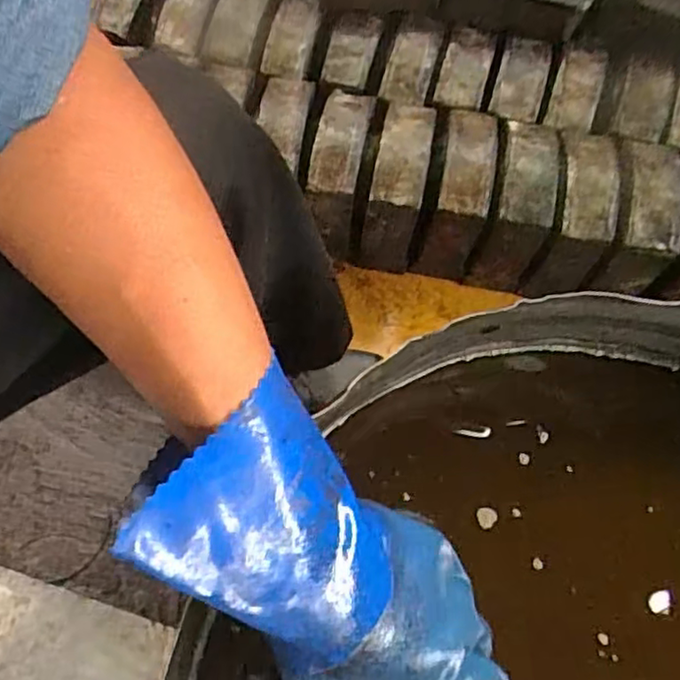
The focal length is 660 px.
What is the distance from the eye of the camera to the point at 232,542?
27.2 cm

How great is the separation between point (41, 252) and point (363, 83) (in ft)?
2.377

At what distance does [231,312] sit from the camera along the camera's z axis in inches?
11.52

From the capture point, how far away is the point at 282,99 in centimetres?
84.7

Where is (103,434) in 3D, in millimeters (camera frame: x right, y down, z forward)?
(-295, 118, 808)

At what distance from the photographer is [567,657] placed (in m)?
0.457

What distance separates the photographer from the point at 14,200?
264 mm

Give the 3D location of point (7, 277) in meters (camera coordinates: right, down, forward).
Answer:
(-0.172, -0.032, 0.334)

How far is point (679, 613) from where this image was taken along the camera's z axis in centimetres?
47.4

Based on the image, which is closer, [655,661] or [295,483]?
[295,483]

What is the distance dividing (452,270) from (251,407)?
0.667 m

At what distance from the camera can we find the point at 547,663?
0.455 m

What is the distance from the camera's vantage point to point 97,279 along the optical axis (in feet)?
0.877

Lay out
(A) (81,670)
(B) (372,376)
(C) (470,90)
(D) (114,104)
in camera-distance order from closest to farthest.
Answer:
(D) (114,104), (B) (372,376), (A) (81,670), (C) (470,90)

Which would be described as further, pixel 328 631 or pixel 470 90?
pixel 470 90

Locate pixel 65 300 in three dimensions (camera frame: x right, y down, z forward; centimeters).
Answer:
(-12.2, -1.8, 28.8)

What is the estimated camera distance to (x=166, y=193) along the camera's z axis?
11.05 inches

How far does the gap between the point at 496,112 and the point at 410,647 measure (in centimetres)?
73.1

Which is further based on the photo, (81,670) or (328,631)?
(81,670)

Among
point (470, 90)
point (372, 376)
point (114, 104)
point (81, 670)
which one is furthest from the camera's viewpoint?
point (470, 90)

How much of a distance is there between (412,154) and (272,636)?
0.641m

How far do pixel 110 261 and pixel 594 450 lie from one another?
403 mm

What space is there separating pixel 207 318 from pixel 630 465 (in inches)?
14.97
